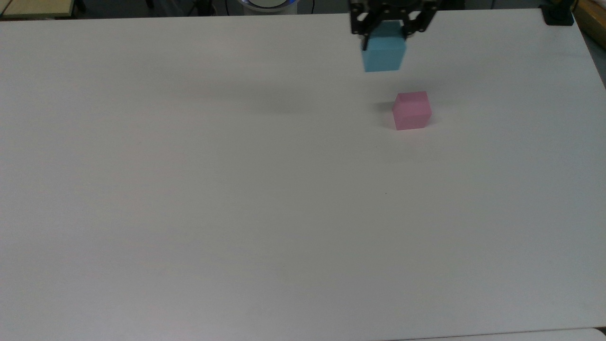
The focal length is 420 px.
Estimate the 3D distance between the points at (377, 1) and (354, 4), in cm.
3.3
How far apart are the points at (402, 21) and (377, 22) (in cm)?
4.0
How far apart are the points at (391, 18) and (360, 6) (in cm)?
5.5
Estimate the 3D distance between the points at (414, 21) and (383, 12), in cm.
8.0
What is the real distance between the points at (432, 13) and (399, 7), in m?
0.06
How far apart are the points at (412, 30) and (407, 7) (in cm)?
6.0
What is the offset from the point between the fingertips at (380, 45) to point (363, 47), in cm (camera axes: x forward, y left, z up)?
-1.5, 3.3, -0.7
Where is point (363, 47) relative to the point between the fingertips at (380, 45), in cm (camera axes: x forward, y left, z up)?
-1.5, 3.3, -0.8
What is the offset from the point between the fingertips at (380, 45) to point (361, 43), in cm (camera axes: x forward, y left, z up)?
-1.7, 3.6, -0.2
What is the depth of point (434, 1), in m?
0.65
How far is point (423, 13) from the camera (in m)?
0.67
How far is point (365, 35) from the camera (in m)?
0.70
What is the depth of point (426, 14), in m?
0.66
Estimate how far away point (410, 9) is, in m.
0.65
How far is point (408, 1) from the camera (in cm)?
60.7
